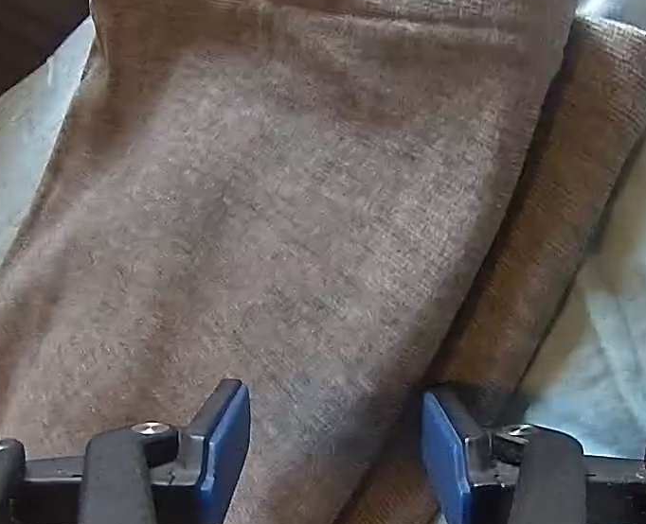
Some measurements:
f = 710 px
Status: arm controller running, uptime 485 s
Q1. Distance of point (575, 34) from the lens? Measure in inches. Return JSON.
A1. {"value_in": 6.0}

Q2. Which has more distance from the camera: the spot at (280, 179) or point (422, 319)? Return JSON.
A2. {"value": "spot at (280, 179)"}

Q3. Depth check: which is nearer the camera, point (12, 170) or point (571, 54)? Return JSON.
A3. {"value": "point (571, 54)"}

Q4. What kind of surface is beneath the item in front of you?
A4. A pale, light-coloured surface

Q5. How far is the spot at (280, 179) away from point (319, 182)? Measure in inches. Return JSON.
A5. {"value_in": 0.7}

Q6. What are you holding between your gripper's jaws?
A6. Nothing

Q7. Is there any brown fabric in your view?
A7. Yes, there is brown fabric in view.

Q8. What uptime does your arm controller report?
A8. Your arm controller reports an uptime of 485 s.

